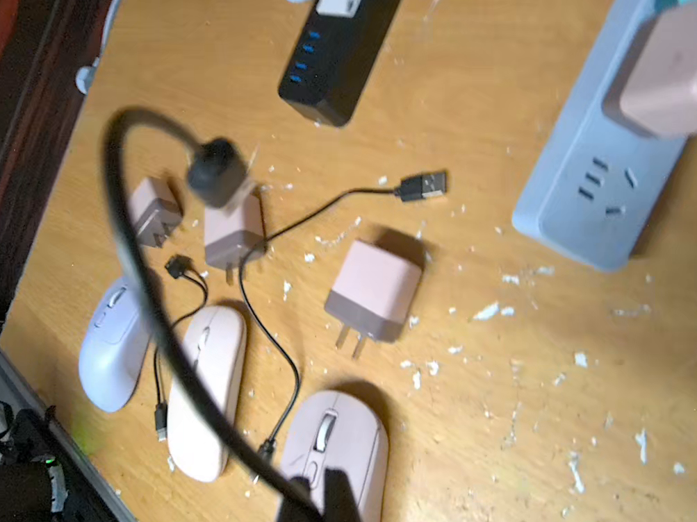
- In terms of depth, which comes first from the camera: the surface at (613, 101) or the pink mouse at (338, 441)? Return JSON.
- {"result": "surface at (613, 101)"}
- the depth at the surface at (426, 95) (cm)? Return JSON.
- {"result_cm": 29.6}
- Let me check the distance from the surface at (426, 95) to the pink mouse at (338, 441). I need it in cm. Return JSON.
- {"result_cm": 19.9}
- What is the distance between the camera and the surface at (524, 366) (cm)? Return JSON.
- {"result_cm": 24.2}
- What's the camera's distance to the surface at (630, 307) (cm)? Return JSON.
- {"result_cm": 22.4}
- What's the depth of the surface at (79, 402) in this frame (cm)? Return JSON.
- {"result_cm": 42.6}
- please estimate depth for the surface at (2, 331)
I need it in cm. Return JSON.
- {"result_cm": 53.6}
